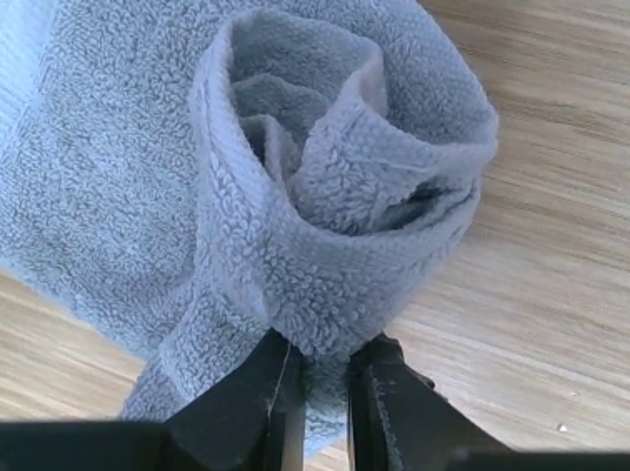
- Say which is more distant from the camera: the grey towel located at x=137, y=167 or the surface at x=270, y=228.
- The grey towel located at x=137, y=167
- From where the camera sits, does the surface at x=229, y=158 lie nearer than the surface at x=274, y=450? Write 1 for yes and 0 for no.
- 0
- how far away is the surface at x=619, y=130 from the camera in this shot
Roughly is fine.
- Roughly 14 cm
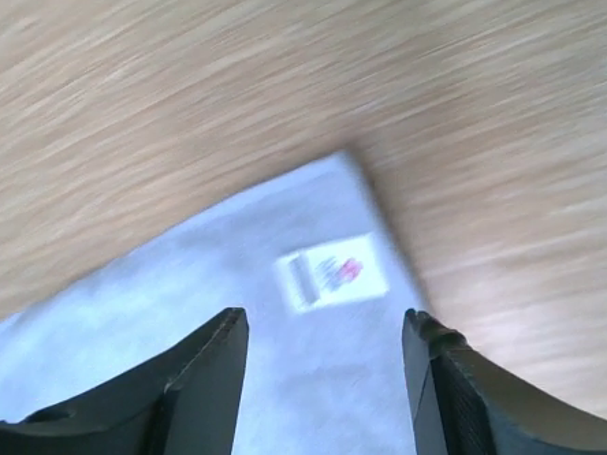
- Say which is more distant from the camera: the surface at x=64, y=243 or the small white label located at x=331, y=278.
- The surface at x=64, y=243
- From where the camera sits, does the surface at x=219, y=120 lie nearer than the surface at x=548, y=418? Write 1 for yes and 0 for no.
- 0
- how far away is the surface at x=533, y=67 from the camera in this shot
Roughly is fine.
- Roughly 21 cm
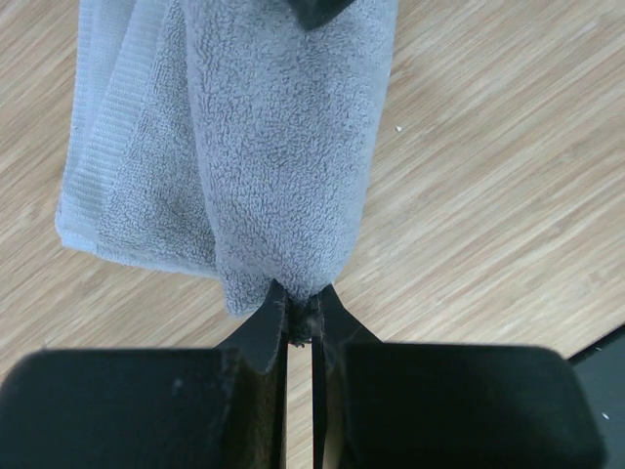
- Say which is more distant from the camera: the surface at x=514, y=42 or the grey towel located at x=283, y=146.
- The surface at x=514, y=42
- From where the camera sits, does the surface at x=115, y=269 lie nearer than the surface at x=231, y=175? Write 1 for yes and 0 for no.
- 0
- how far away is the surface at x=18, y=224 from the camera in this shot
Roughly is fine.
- Roughly 17 cm
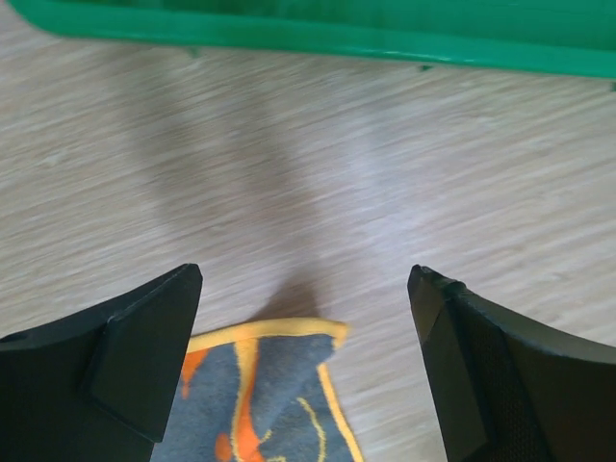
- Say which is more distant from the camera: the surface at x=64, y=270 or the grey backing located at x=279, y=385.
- The grey backing located at x=279, y=385
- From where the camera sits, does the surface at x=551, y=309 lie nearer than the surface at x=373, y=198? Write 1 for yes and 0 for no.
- 0
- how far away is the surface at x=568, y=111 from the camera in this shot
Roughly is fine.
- Roughly 24 cm
